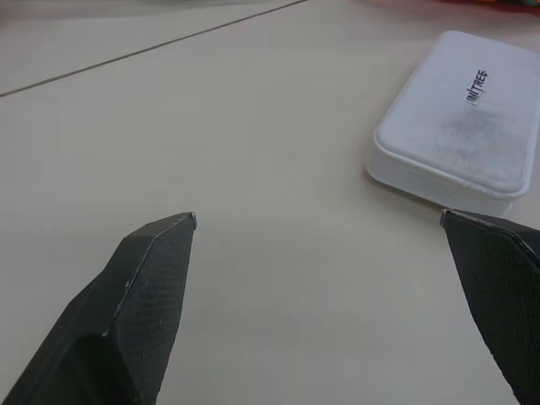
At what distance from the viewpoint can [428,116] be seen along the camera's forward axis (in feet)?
0.657

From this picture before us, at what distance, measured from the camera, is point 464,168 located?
6.90 inches

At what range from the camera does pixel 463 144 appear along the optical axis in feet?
0.613

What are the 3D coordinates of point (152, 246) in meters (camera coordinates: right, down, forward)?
(-0.023, 0.009, 0.072)

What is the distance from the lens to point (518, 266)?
6.8cm

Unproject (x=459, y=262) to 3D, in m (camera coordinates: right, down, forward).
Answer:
(0.049, 0.016, 0.092)

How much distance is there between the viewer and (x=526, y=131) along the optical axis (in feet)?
0.643

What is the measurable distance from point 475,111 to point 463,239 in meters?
0.149

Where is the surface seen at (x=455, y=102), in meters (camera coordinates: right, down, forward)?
(0.110, -0.059, 0.210)

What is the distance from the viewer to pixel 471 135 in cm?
19.1

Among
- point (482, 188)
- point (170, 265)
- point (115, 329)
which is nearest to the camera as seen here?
point (115, 329)

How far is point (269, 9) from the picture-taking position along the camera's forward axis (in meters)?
0.367

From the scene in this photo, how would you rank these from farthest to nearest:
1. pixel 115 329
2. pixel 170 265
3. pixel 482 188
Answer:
pixel 482 188 → pixel 170 265 → pixel 115 329

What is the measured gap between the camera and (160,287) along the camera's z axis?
2.91 inches

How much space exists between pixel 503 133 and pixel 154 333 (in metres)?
0.205

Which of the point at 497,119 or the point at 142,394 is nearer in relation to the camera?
the point at 142,394

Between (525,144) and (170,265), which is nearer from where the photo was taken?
(170,265)

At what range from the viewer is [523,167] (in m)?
0.178

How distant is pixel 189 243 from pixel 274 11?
33.8cm

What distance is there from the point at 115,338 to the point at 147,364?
1.3 cm

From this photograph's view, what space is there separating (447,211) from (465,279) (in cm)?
2.0

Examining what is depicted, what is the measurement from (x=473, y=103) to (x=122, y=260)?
21.7cm

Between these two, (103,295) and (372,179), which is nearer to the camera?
(103,295)
